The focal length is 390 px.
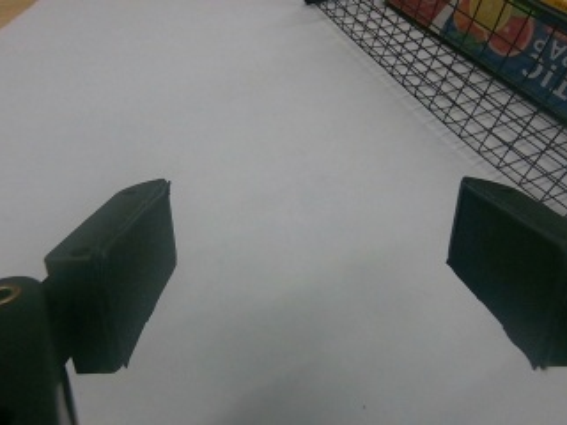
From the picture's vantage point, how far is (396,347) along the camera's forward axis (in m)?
0.144

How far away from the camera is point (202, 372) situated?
0.451 ft

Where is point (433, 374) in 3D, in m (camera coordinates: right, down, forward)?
(0.055, 0.059, 0.139)

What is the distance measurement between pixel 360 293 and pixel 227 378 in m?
0.062

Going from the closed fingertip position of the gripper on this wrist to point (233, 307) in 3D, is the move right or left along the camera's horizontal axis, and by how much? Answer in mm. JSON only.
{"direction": "left", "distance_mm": 26}

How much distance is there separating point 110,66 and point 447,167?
0.756 ft

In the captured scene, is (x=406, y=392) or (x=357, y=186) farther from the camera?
(x=357, y=186)

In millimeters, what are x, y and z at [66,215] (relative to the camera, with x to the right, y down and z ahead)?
(-102, 1, 182)

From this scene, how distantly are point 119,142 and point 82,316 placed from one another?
16.4 centimetres

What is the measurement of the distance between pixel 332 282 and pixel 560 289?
0.097m

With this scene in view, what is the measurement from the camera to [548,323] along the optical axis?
0.076 m

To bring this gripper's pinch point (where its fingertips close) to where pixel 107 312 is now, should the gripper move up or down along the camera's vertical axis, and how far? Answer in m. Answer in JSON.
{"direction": "down", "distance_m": 0.024}

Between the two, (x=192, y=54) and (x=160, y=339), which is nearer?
(x=160, y=339)

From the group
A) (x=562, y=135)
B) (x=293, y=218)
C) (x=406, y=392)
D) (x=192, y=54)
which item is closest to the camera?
(x=406, y=392)

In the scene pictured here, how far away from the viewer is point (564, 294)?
72 mm

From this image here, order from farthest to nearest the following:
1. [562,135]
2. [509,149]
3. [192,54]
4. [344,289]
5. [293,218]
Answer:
[192,54], [562,135], [509,149], [293,218], [344,289]

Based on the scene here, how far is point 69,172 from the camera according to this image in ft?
0.658

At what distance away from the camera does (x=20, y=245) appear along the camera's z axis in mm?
171

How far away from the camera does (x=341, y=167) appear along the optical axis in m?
0.207

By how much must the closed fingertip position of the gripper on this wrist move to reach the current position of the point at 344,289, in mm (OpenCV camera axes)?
(19, 37, 52)

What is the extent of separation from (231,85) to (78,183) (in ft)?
0.374

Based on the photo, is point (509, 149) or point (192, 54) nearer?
point (509, 149)

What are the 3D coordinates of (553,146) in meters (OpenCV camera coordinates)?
(0.159, -0.039, 0.223)

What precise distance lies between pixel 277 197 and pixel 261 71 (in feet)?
0.385

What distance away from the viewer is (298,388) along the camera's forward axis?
13.5cm

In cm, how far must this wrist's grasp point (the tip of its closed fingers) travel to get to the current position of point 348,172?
10.2

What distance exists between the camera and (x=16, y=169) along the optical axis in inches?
7.91
